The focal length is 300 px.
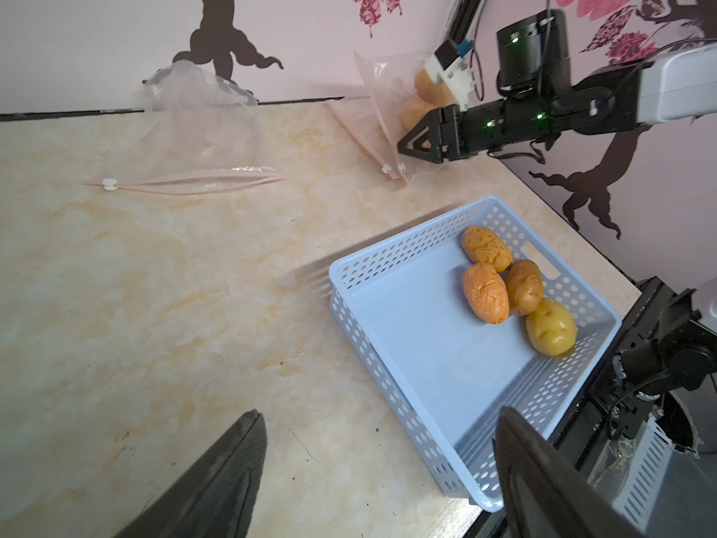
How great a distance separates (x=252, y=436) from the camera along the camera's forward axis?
0.091 metres

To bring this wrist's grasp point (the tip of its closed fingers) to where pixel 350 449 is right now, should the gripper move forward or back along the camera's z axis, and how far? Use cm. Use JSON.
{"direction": "forward", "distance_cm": 21.8}

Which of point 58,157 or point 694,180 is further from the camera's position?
point 694,180

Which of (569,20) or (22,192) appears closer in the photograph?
(22,192)

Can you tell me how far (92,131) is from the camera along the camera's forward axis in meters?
0.466

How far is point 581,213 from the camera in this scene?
2.259 feet

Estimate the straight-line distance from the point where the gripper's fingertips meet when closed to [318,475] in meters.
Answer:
0.247

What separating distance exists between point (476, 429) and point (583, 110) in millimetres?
353

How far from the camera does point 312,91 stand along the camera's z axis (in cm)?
70.6

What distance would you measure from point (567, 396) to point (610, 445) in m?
0.148

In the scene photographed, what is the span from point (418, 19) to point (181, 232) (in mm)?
738

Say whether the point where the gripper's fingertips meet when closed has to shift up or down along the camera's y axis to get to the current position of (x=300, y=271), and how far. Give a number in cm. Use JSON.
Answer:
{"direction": "up", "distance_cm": 4.4}

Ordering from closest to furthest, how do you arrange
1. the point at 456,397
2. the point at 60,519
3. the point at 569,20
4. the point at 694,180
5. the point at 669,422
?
the point at 60,519
the point at 456,397
the point at 669,422
the point at 694,180
the point at 569,20

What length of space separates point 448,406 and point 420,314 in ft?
0.381

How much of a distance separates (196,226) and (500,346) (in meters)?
0.451

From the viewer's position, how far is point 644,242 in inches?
23.98

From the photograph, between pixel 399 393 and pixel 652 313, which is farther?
pixel 652 313

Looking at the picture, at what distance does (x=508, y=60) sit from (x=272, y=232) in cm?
36.4

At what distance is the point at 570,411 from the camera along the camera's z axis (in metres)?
0.395

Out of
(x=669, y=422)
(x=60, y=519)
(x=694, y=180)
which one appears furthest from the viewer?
(x=694, y=180)

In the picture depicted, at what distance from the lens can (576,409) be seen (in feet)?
1.309

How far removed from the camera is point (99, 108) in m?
0.517

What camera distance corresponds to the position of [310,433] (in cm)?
31.5

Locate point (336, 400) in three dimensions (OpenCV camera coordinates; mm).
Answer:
(-22, 134, 337)

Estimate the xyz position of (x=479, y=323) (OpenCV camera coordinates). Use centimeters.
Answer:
(18.0, 7.4, 43.7)

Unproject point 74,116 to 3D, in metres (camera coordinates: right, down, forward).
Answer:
(-0.445, -0.226, 0.493)

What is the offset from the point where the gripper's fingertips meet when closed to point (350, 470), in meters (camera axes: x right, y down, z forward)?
(-0.012, 0.138, 0.208)
